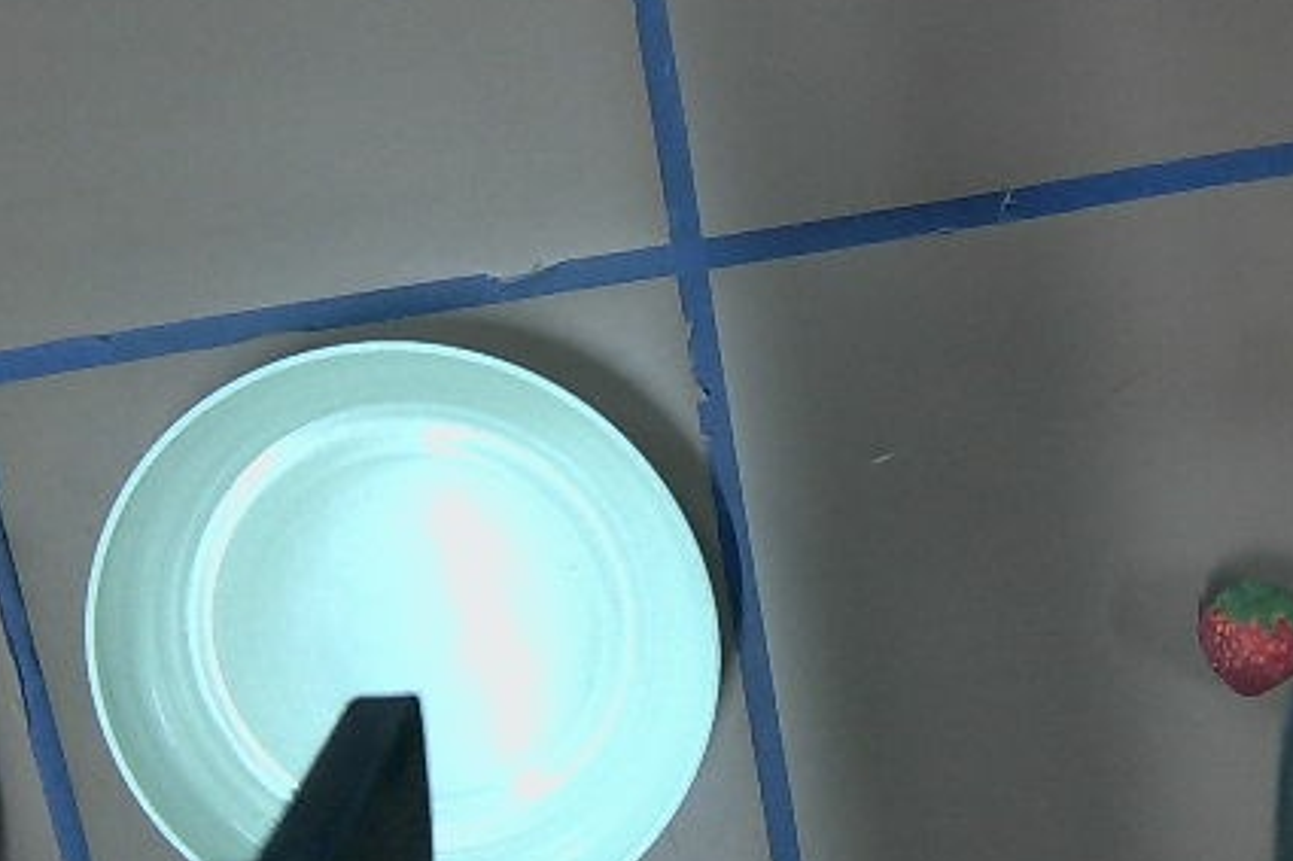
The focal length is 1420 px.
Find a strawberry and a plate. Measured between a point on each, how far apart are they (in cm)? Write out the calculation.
Strawberry: at (1248, 622), depth ≈ 43.6 cm
Plate: at (381, 515), depth ≈ 45.5 cm
Difference across the image ≈ 27.2 cm
Depth difference = 45.5 − 43.6 = 1.9 cm
Total distance = √(difference across the image² + depth difference²) = √(27.2² + 1.9²) = 27.3 cm
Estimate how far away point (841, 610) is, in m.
0.463
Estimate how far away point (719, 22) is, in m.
0.430
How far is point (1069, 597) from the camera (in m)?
0.462
